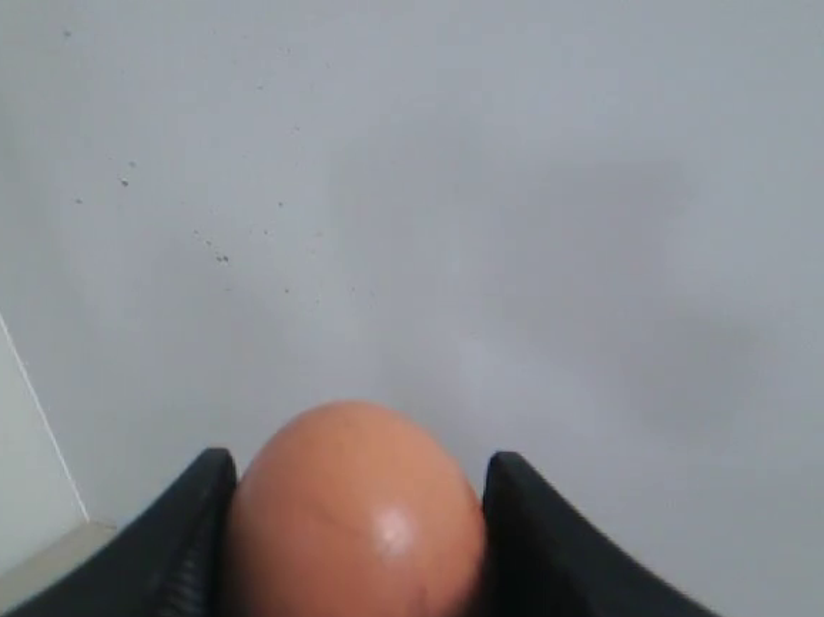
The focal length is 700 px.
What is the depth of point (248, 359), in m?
0.612
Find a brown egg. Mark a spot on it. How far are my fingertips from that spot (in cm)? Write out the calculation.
Where the fingertips would meet: at (362, 499), depth: about 12.0 cm
Brown egg: at (357, 569), depth: about 9.3 cm
Ahead = object depth - fingertip depth = 9.3 - 12.0 = -2.7 cm
Right of the fingertips: about -0.1 cm
Down from the fingertips: about 0.2 cm
Distance = sqrt(ahead^2 + right^2 + down^2) = sqrt((-2.7)^2 + (-0.1)^2 + 0.2^2) = 2.7 cm
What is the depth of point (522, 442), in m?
0.456
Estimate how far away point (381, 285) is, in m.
0.481
